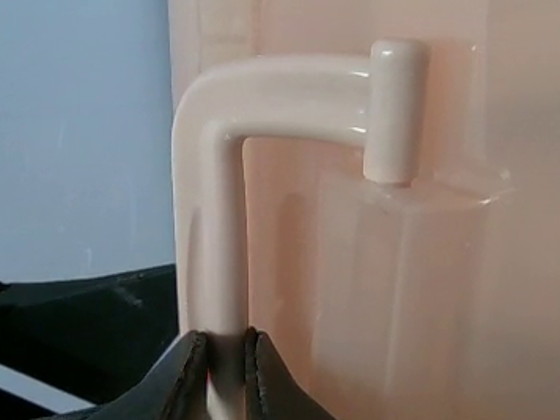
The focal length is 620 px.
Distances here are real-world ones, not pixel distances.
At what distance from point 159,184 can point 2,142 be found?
0.583 feet

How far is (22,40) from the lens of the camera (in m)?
0.64

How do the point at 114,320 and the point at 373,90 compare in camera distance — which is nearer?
the point at 373,90

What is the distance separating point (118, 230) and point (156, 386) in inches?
24.86

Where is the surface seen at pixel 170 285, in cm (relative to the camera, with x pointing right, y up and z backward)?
(-3.7, -2.5, -20.4)

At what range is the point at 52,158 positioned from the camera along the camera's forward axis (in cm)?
66.7

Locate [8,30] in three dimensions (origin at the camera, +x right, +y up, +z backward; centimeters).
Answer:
(-27.7, 18.2, -63.4)

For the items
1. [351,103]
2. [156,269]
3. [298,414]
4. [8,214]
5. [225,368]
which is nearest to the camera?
[298,414]

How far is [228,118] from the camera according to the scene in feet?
0.42

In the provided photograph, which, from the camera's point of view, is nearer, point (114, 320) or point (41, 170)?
point (114, 320)

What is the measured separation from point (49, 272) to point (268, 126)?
2.015ft

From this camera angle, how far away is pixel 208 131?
0.13 metres

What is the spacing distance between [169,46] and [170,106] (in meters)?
0.07

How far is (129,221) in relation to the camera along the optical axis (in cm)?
71.6

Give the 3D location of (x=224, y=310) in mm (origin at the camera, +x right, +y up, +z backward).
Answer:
(-13, -23, -138)

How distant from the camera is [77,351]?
21.3cm

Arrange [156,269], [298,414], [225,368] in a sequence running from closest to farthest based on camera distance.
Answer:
1. [298,414]
2. [225,368]
3. [156,269]

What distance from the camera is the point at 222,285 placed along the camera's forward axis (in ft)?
0.45

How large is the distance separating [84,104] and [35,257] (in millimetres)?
176

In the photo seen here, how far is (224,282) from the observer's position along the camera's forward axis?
0.14 meters

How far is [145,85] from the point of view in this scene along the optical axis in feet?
2.33

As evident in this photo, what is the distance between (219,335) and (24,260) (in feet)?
1.92

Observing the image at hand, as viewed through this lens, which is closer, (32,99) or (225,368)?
(225,368)
